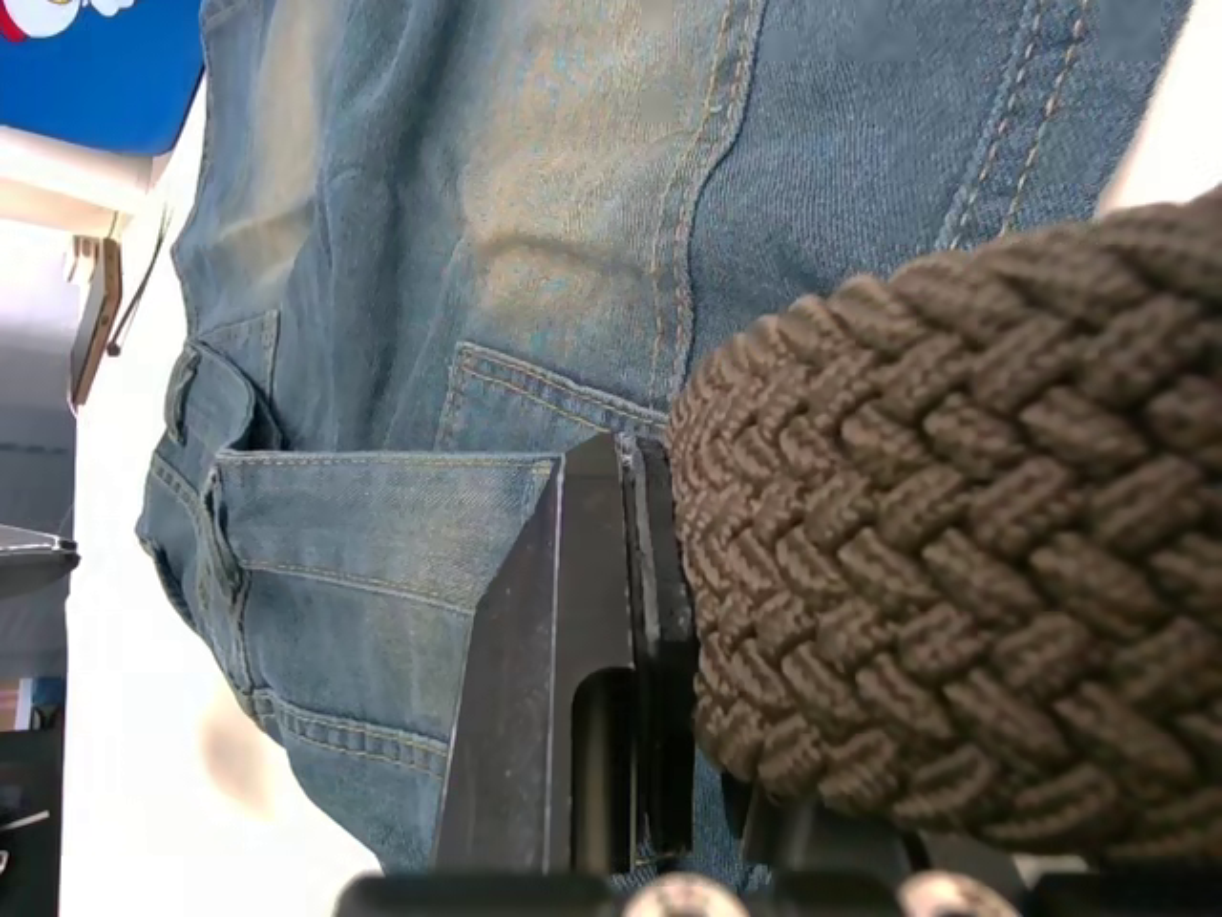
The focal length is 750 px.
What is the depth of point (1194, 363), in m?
0.049
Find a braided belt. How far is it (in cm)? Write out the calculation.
Pixel: (934, 575)
Edge pixels: (944, 253), (944, 830)
Span in pixels = 830 − 253 = 577 px
Real span ≈ 4.4 cm
Distance from the camera = focal length × real span ÷ span in pixels = 750 × 4.4 ÷ 577 = 5.7 cm
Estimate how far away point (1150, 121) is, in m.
0.111
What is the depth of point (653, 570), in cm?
6.6
